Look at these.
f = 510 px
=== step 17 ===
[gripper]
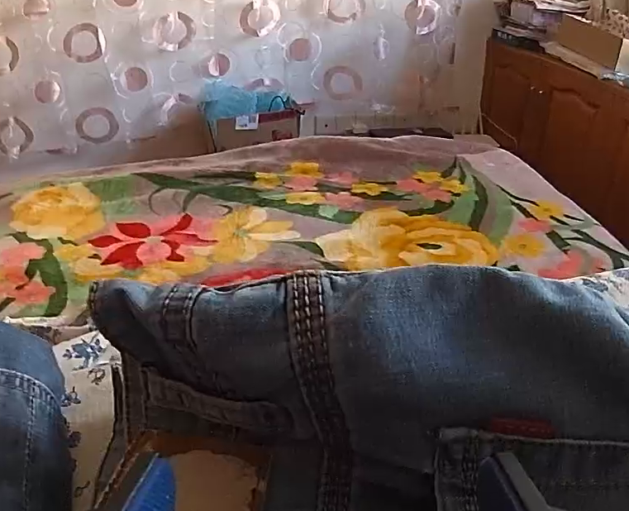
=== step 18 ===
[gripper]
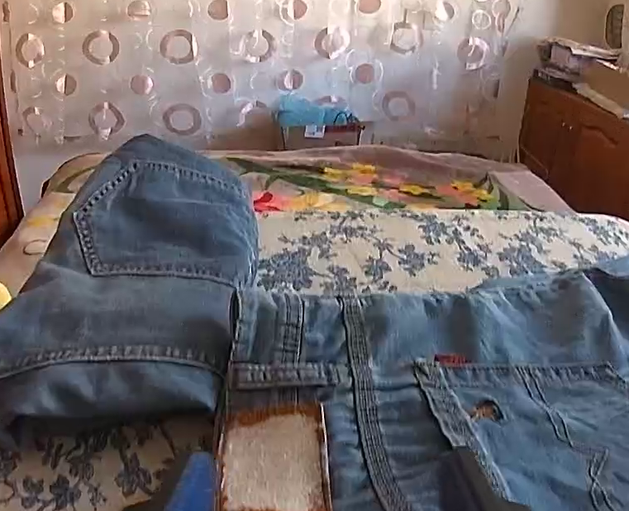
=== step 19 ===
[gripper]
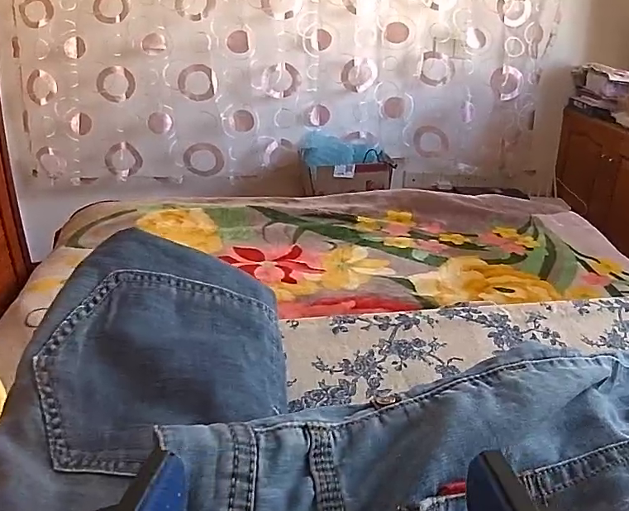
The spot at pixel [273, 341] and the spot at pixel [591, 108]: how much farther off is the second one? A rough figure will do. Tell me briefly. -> Looks like 1.6 m.
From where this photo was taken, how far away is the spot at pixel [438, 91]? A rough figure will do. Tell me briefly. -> Maybe 2.0 m.
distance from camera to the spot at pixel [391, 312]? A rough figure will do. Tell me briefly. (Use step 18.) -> 0.3 m or so.
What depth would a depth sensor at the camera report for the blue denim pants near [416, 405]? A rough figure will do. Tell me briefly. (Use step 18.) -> I'd say 0.3 m.
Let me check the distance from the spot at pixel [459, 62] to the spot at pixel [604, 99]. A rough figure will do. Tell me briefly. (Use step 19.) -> Straight line: 0.6 m.
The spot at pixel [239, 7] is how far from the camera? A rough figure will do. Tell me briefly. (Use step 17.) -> 1.7 m or so.
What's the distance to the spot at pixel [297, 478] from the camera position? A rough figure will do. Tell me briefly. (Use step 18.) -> Maybe 0.2 m.
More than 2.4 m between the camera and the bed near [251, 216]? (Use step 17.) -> no
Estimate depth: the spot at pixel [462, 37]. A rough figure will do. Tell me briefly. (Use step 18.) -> 2.0 m, roughly.
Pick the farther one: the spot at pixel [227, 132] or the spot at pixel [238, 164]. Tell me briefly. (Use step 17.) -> The spot at pixel [227, 132] is the more distant one.
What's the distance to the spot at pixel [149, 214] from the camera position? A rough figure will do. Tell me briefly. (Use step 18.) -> 0.4 m.
